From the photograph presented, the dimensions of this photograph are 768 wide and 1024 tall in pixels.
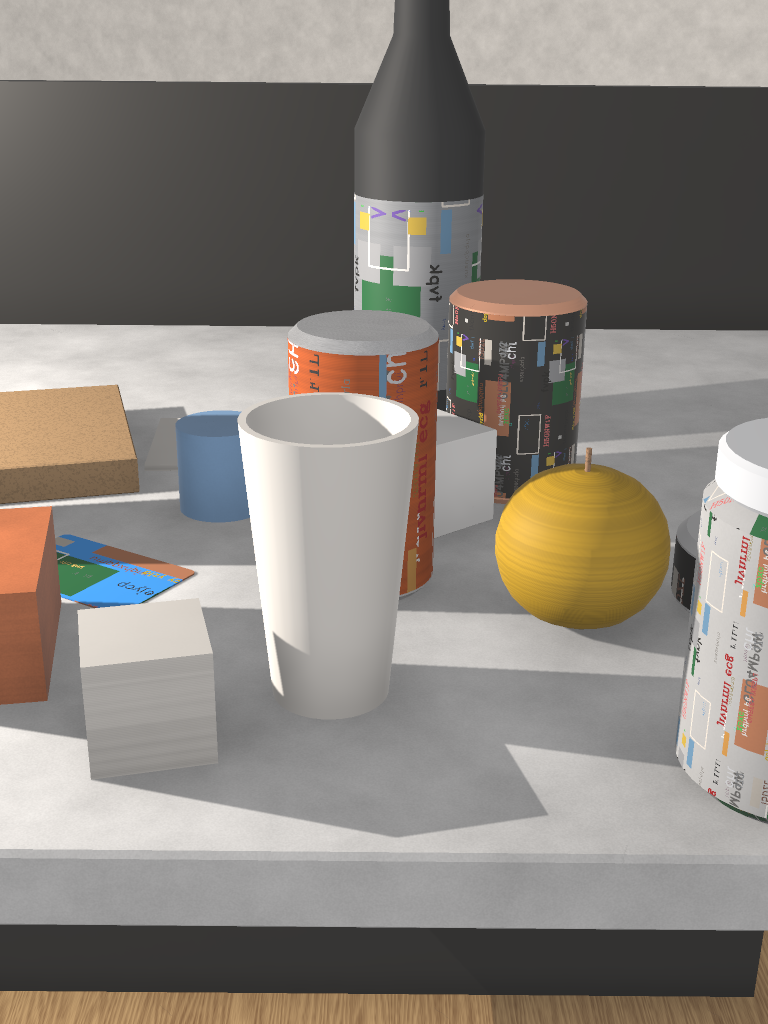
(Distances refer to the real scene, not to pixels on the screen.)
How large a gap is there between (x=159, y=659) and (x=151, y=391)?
18.80 inches

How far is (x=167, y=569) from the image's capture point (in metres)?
0.591

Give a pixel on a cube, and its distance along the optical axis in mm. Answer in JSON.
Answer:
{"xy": [147, 688], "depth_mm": 423}

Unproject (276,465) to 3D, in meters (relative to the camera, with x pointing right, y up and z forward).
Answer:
(-0.037, 0.016, 0.425)

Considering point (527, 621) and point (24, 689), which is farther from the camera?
point (527, 621)

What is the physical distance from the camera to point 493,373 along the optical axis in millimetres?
646

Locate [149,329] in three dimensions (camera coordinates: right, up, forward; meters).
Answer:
(-0.197, 0.153, 1.038)

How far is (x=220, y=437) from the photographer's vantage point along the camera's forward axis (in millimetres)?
630

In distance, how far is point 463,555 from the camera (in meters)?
0.611

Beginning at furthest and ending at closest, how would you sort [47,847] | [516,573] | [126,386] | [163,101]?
1. [163,101]
2. [126,386]
3. [516,573]
4. [47,847]

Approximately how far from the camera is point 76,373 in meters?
0.911

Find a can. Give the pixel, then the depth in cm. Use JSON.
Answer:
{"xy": [518, 372], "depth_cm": 64.3}

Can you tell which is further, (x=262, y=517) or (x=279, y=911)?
(x=262, y=517)

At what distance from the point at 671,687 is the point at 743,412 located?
15.37 inches

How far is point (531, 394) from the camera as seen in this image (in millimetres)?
648

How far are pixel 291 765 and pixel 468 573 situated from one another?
179mm

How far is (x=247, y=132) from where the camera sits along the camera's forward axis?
99.3 cm

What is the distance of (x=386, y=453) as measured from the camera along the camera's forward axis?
42.7 cm

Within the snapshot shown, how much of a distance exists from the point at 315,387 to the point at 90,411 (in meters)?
0.277
